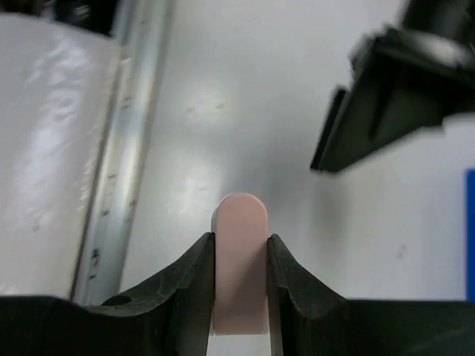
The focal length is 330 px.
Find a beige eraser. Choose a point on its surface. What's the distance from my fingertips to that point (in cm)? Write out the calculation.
Where the fingertips would meet: at (241, 241), depth ≈ 14.9 cm
Beige eraser: at (240, 222), depth ≈ 13.0 cm
Ahead = object depth − fingertip depth = 13.0 − 14.9 = -1.9 cm
Right of the fingertips ≈ 0.0 cm
Down from the fingertips ≈ -1.0 cm
Straight-line distance = √(ahead² + right² + down²) = √((-1.9)² + 0.0² + (-1.0)²) = 2.1 cm
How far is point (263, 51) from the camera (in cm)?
45.8
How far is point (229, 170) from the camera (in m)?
0.424
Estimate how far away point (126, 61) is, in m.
0.395
